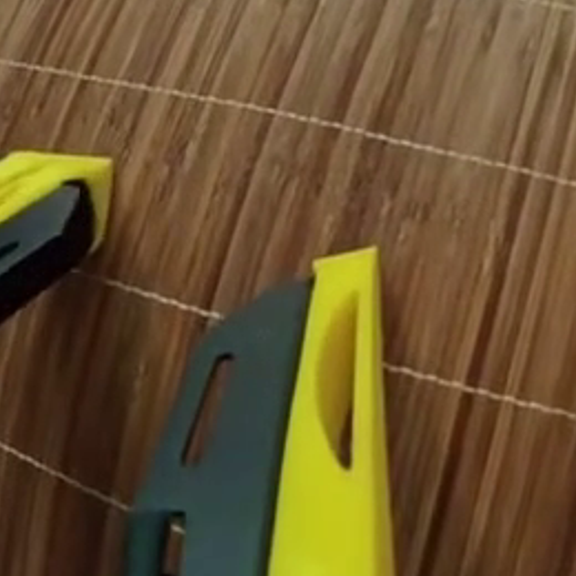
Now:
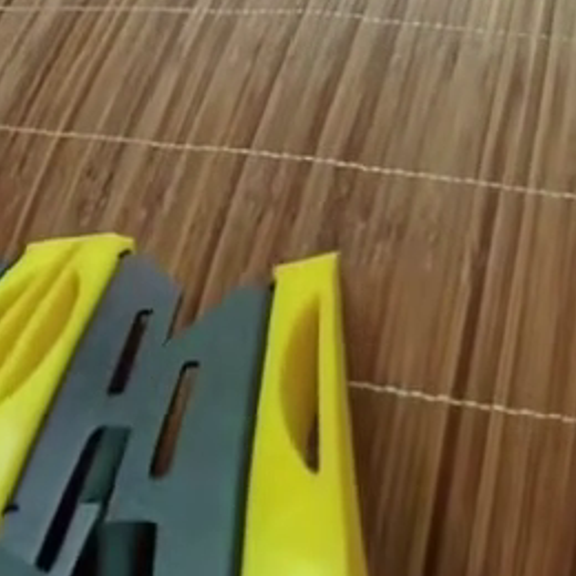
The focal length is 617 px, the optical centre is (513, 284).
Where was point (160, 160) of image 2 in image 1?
[182, 112]
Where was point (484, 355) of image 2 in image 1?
[499, 347]
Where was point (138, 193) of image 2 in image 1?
[160, 147]
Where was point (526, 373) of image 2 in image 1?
[538, 367]
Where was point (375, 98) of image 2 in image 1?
[408, 64]
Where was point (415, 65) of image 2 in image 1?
[452, 30]
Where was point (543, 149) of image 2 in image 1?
out of view
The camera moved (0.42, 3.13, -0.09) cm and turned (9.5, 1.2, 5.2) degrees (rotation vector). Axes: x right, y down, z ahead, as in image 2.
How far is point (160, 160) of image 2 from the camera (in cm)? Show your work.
In image 1: (182, 112)
Lens distortion: too large to triangulate
Depth by eye ~ 21.9 cm
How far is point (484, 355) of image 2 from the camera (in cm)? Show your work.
In image 1: (499, 347)
Lens distortion: small
With the camera's turn undone = (499, 347) rotated by (-9.5, -1.2, -5.2) degrees = (496, 455)
Parallax in y = 455 - 355 = 100 px
Pixels from centre = 455 - 284 = 171 px
Depth = (focal length * move down - pixels from centre * move ahead) / parallax = (617 * 3.13 - 171 * (-0.09)) / 100 = (1931.21 - (-15.39)) / 100 = 1946.6 / 100 = 19.5 cm
